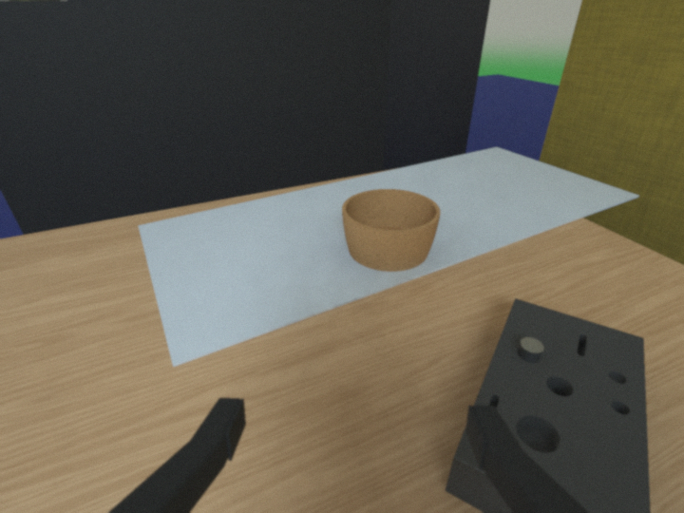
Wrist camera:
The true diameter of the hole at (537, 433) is 2 cm.
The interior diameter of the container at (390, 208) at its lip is 10 cm.
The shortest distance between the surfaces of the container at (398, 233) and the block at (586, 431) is 11 cm.
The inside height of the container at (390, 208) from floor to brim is 5 cm.
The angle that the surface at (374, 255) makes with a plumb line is 10°.
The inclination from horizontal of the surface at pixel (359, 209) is 84°.
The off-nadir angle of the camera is 57°.
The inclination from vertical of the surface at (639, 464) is 90°.
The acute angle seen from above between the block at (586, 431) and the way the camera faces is 32°.
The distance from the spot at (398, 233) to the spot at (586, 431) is 22 cm.
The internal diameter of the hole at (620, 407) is 1 cm.
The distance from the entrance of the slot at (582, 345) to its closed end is 1 cm.
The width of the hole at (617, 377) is 1 cm.
